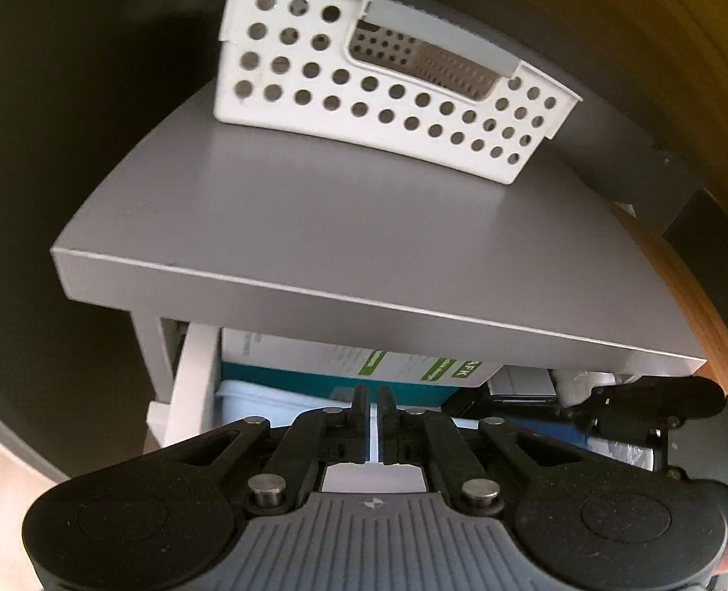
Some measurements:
**Question:** Tell me how far it is between the point at 355,160 and the open drawer located at 192,375. Round it.
**Answer:** The straight-line distance between the point at 355,160 and the open drawer located at 192,375 is 14 centimeters.

**Question:** Which is closer to the camera if you compare the point at 233,243 and the open drawer located at 192,375?
**Answer:** Between the open drawer located at 192,375 and the point at 233,243, the nearer to the camera turns out to be the point at 233,243.

**Question:** Not the pixel distance, the real one: how far is the point at 172,260 from the point at 561,217? Round it.
**Answer:** The estimated distance from the point at 561,217 to the point at 172,260 is 25 centimeters.

**Question:** The point at 446,458 — depth? Round it.
**Answer:** The point at 446,458 lies at roughly 7 centimeters from the camera.

**Question:** how much behind the point at 167,281 is the point at 561,217
Round it.
**Answer:** Taking the point at 167,281 as the reference, the point at 561,217 is farther away by 13 centimeters.

**Question:** What depth would a depth sensor at the camera report for the point at 172,260? Round it.
**Answer:** The distance between the camera and the point at 172,260 comes out to 10 centimeters.

**Question:** Where along the depth axis is the point at 462,355, counting from the camera? Round it.
**Answer:** Seen from the camera, the point at 462,355 lies at a depth of 15 centimeters.

**Question:** In three-dimensional space, how far apart are the point at 446,458 and the point at 233,243? Round it.
**Answer:** The point at 233,243 lies at a distance from the point at 446,458 of about 9 centimeters.

